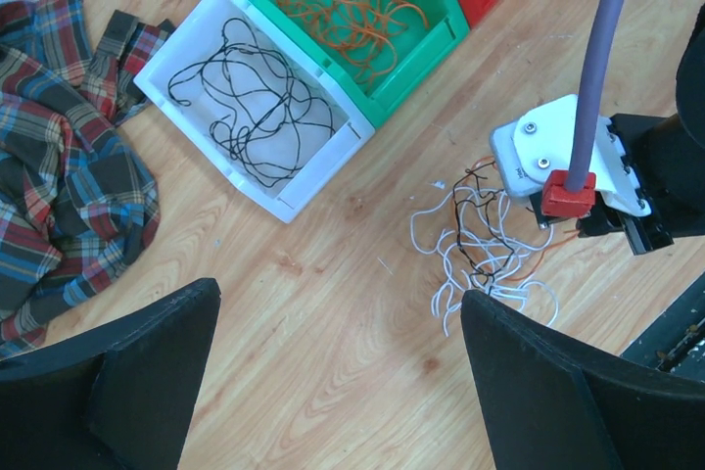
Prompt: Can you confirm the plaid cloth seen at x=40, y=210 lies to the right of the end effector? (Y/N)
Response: N

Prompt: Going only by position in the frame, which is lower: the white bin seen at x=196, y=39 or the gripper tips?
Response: the gripper tips

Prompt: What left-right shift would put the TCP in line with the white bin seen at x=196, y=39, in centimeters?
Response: left: 13.3 cm

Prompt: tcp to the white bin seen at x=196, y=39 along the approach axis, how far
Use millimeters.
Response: 293 mm

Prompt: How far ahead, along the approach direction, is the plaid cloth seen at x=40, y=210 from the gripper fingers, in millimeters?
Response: 213 mm

